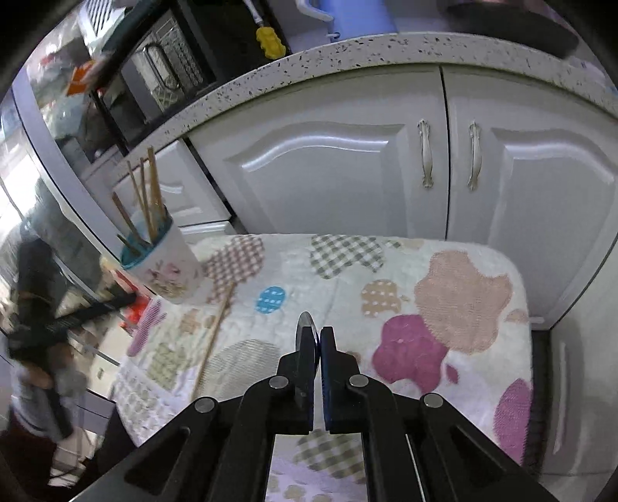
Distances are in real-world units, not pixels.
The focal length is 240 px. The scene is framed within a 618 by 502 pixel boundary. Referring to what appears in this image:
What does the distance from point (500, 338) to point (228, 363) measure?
30.5 centimetres

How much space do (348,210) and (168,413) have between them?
0.432 m

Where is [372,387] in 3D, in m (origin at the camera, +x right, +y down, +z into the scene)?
(0.021, 0.039, 0.073)

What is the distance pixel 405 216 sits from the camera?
1.255ft

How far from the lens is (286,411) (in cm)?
6.9

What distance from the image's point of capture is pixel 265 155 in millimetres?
366

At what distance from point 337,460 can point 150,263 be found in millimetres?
337

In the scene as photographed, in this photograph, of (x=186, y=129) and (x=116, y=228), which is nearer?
(x=186, y=129)

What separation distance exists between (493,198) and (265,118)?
1.229 feet

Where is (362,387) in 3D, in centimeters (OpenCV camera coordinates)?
(1.7, 3.9, 7.4)

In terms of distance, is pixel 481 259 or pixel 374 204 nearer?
pixel 481 259

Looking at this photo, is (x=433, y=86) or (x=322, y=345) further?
(x=433, y=86)

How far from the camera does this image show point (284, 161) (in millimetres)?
366

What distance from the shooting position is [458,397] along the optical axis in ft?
0.533

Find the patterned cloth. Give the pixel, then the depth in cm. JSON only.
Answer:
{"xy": [444, 294], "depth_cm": 23.2}

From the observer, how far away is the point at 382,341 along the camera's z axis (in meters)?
0.225

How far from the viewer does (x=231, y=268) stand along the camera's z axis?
372mm

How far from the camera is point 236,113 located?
301 millimetres
